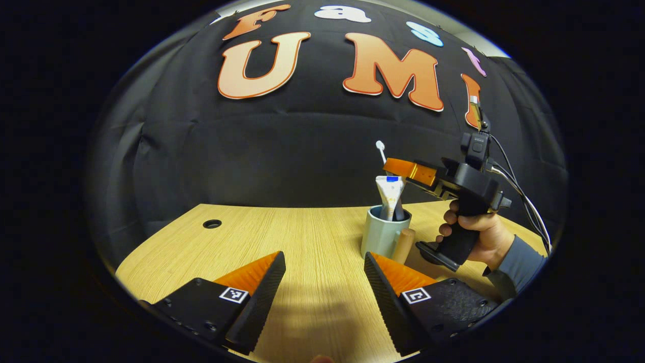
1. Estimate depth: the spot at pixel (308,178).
19.2 in
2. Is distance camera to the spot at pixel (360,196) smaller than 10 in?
no
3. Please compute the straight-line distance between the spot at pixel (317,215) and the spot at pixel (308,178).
5.2 in
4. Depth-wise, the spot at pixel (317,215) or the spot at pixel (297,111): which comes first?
the spot at pixel (297,111)
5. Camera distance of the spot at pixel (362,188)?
20.3 in
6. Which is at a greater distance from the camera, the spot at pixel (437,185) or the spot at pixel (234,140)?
the spot at pixel (234,140)
